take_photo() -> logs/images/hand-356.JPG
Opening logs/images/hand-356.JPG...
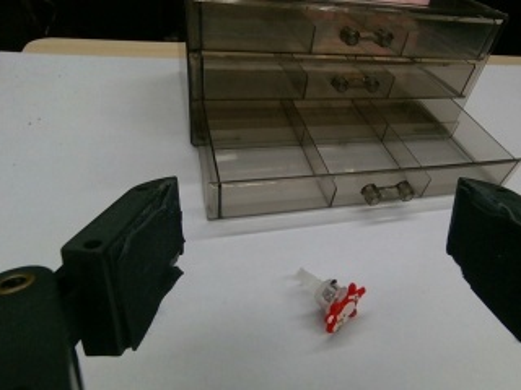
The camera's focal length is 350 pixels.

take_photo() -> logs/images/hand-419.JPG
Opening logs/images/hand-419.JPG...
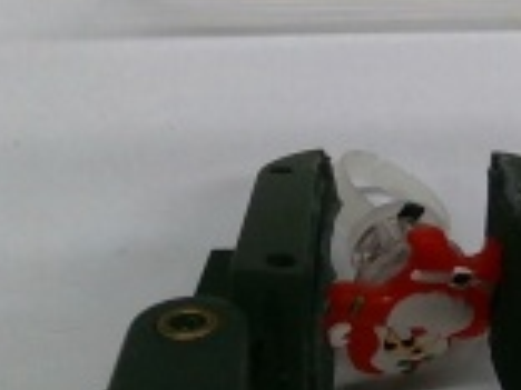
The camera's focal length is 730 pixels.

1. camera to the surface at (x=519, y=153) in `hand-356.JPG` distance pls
The surface at (x=519, y=153) in `hand-356.JPG` sits about 30.3 centimeters away.
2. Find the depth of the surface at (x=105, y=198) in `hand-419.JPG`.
I'd say 11.9 centimeters.
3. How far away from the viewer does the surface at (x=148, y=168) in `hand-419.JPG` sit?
12.2 centimeters, roughly.
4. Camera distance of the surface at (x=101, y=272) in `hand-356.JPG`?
About 6.9 centimeters.
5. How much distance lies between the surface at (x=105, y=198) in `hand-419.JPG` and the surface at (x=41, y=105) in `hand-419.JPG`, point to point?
2.1 centimeters
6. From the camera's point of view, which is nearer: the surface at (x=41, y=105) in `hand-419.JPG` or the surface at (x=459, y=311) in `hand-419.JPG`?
The closer one is the surface at (x=459, y=311) in `hand-419.JPG`.
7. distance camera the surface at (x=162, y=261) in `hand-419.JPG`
11.4 centimeters.
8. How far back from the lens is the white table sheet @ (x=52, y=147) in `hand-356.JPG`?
About 25.5 centimeters from the camera.
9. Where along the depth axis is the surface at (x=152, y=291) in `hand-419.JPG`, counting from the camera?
It's 11.2 centimeters away.
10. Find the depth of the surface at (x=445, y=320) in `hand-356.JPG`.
17.5 centimeters or so.
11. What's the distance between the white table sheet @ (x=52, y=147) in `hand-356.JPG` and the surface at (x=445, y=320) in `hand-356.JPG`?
They're about 26.9 centimeters apart.
